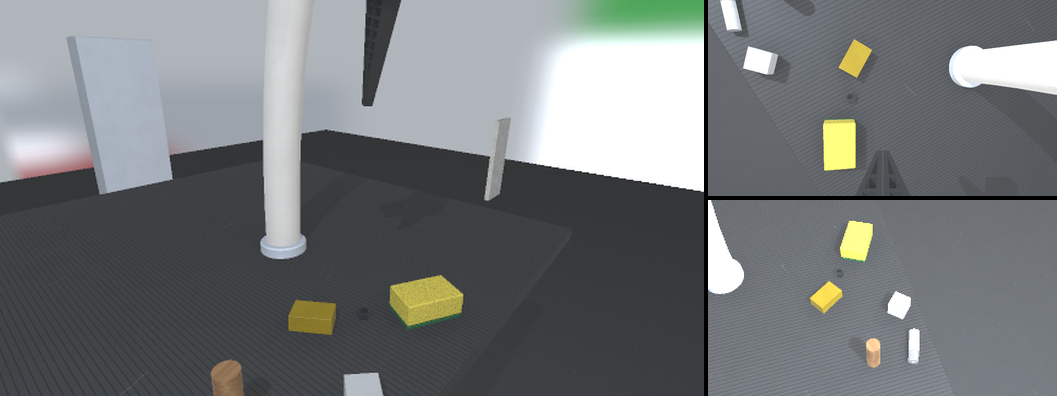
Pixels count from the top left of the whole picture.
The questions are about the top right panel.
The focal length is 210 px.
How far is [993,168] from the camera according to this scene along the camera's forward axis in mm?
519

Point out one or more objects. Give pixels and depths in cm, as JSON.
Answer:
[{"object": "sponge", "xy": [839, 143], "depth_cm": 39.1}, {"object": "block", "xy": [855, 58], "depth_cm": 39.0}, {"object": "battery", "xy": [730, 15], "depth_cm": 34.3}]

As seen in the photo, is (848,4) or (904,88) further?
(904,88)

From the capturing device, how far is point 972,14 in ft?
1.480

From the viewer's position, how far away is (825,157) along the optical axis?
0.389 metres

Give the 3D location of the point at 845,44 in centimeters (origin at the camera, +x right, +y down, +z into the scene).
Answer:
(-7.2, -10.4, 40.6)

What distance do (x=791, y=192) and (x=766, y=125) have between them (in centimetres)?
41.1

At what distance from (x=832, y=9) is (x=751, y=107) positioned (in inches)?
36.82

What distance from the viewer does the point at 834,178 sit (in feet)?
1.440

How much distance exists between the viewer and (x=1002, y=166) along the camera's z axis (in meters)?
0.524

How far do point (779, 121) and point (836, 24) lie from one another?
218mm

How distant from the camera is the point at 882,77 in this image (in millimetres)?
430

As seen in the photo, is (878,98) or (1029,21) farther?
(1029,21)

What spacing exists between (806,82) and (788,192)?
1044 millimetres

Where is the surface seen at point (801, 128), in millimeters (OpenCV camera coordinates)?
(-161, 61, 411)

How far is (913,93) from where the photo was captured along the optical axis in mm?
449

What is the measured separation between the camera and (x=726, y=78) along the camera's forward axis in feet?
3.420

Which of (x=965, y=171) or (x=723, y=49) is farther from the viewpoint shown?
(x=723, y=49)
